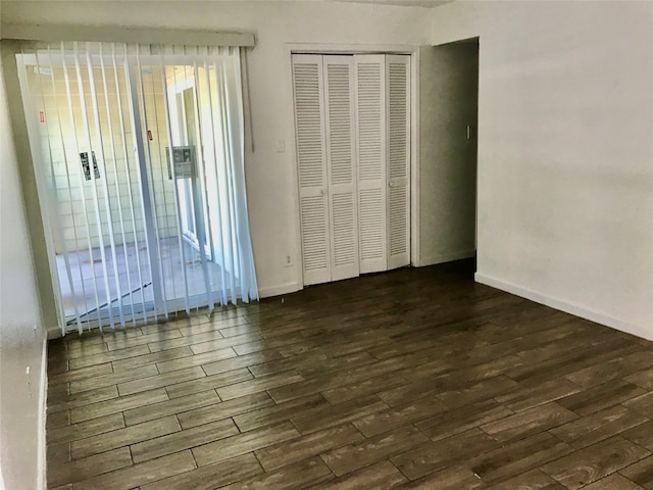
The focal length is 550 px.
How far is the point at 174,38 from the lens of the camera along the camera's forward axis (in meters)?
4.17

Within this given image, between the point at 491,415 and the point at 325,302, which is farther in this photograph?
the point at 325,302

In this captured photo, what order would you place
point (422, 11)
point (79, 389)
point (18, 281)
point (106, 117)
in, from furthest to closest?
point (422, 11) → point (106, 117) → point (79, 389) → point (18, 281)

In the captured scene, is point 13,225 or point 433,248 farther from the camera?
point 433,248

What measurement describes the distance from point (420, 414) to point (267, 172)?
8.62 ft

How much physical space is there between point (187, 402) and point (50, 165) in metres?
2.04

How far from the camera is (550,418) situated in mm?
2811

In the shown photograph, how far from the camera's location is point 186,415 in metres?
2.99

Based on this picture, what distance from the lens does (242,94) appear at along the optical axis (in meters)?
4.51

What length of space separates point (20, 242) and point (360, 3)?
3.41 meters

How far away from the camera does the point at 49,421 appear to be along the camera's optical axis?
298cm

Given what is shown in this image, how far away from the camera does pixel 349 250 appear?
5.38 m

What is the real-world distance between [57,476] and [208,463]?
0.68m

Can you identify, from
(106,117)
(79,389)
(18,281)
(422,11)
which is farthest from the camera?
(422,11)

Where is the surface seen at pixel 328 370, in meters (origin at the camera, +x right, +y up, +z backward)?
(0.01, -0.79, -3.46)

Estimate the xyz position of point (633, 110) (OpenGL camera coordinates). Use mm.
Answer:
(2011, 880, -3596)

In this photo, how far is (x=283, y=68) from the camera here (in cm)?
468

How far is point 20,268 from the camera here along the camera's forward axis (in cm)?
309

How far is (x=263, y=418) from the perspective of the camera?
293 cm

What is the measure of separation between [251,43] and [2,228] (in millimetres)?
2651

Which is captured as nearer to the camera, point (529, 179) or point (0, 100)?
point (0, 100)

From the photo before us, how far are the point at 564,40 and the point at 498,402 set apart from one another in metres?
2.68

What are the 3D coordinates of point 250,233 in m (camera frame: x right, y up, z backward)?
(-0.66, 0.10, -4.78)
